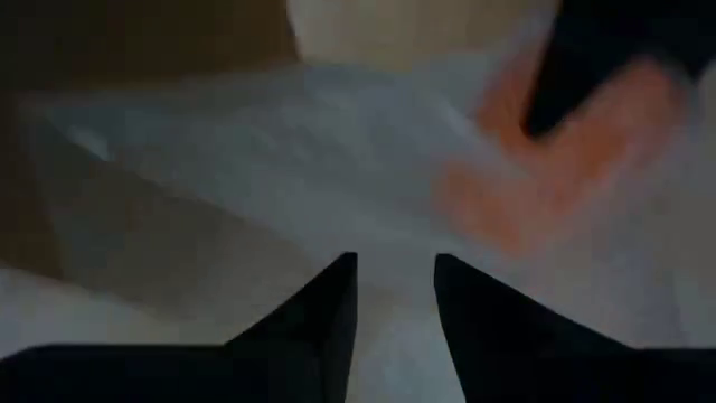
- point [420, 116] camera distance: 0.281 m.
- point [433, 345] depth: 0.201 m.
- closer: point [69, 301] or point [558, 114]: Point [558, 114].
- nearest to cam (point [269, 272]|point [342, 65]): Point [269, 272].
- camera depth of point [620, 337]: 0.198 m.
